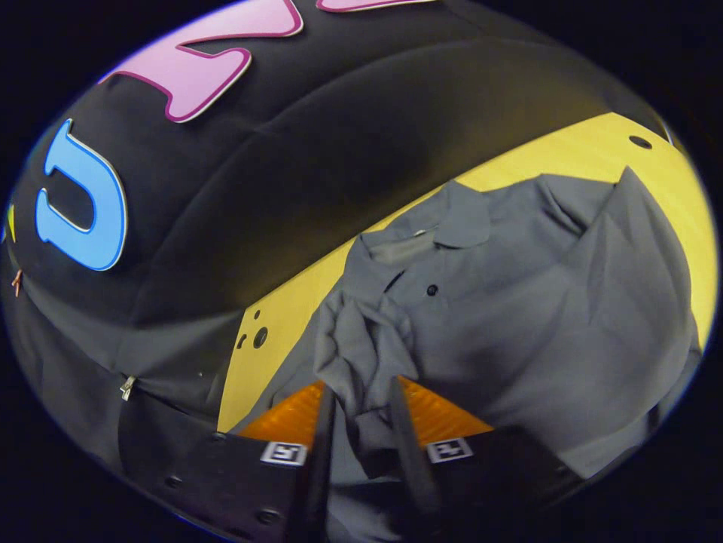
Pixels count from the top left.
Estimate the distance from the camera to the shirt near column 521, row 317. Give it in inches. about 7.0 inches
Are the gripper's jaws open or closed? open
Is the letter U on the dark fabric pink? No, the letter U is blue.
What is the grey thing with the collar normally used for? wearing on the upper body
